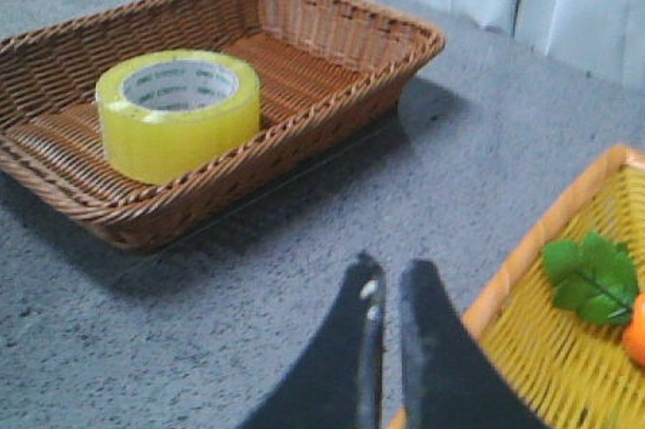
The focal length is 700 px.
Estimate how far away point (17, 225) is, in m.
0.452
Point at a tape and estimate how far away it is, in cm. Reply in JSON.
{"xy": [158, 96], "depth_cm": 52.4}
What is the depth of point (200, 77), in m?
0.529
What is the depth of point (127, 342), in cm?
37.9
